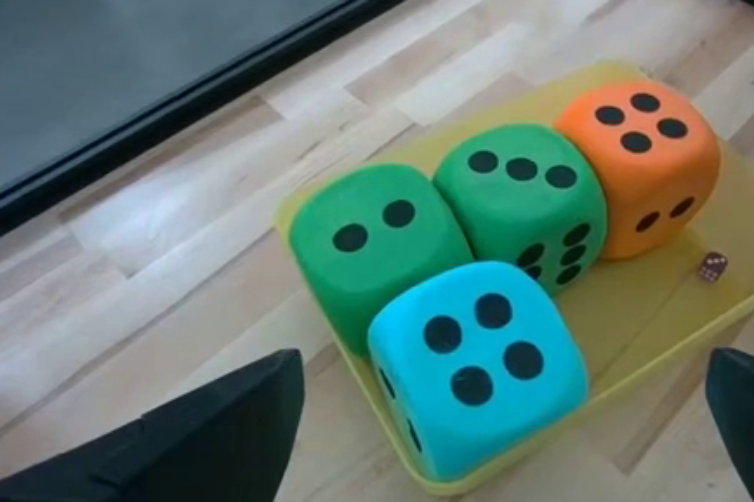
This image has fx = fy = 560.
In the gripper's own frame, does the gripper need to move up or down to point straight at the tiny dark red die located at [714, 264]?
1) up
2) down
2
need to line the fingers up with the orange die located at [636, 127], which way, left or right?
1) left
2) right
2
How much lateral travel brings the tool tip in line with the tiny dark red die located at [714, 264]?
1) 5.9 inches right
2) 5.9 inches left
1
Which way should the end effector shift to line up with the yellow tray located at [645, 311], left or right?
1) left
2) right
2
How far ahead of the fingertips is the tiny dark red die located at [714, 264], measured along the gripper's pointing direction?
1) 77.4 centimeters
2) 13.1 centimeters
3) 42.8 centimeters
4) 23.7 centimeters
4
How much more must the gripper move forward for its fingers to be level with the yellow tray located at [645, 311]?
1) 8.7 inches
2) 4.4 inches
1
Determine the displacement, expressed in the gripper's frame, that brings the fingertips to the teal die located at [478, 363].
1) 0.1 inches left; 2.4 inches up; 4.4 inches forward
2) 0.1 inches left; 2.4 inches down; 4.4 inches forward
2
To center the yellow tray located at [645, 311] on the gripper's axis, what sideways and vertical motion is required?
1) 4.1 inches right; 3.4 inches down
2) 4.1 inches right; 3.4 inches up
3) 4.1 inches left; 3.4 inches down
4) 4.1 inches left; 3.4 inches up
1
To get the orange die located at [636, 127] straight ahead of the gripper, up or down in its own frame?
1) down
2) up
2
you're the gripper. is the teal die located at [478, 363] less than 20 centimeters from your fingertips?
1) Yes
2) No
1
